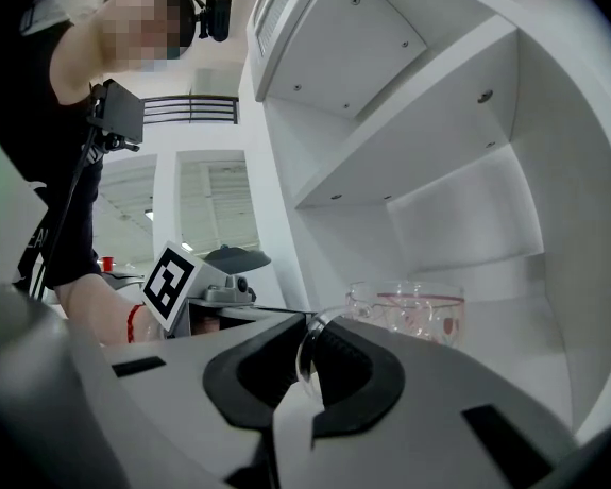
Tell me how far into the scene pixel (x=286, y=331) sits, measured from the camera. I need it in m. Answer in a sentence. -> Pixel (x=286, y=331) has a depth from the camera of 0.085 m.
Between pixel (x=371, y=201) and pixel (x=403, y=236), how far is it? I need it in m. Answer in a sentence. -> Going straight from pixel (x=403, y=236) to pixel (x=371, y=201) covers 0.125 m.
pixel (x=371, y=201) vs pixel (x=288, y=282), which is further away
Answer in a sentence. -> For pixel (x=371, y=201) versus pixel (x=288, y=282), the deeper object is pixel (x=288, y=282).
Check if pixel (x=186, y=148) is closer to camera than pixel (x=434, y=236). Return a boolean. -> False
